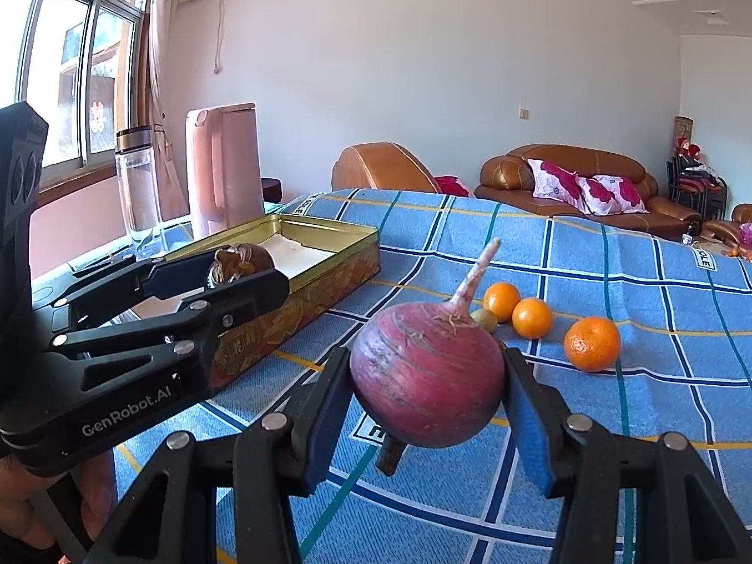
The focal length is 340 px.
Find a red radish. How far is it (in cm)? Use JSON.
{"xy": [427, 374], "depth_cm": 9.0}
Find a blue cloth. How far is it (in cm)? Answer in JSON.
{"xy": [698, 385], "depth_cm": 21.3}
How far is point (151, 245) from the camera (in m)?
0.390
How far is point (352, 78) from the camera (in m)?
2.247
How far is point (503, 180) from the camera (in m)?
2.545
